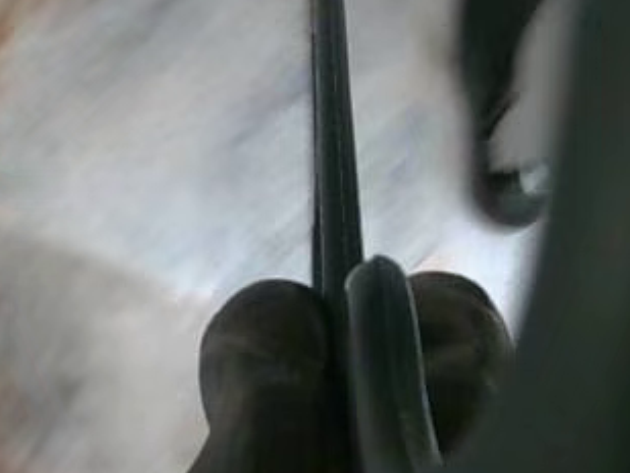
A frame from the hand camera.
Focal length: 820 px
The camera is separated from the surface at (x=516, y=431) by 3.0 in.
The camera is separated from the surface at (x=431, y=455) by 3.1 in.
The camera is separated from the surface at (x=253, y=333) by 3.5 in.
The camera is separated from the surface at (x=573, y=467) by 2.9 in.
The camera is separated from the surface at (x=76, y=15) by 22.7 in.
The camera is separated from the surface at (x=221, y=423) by 3.1 in.
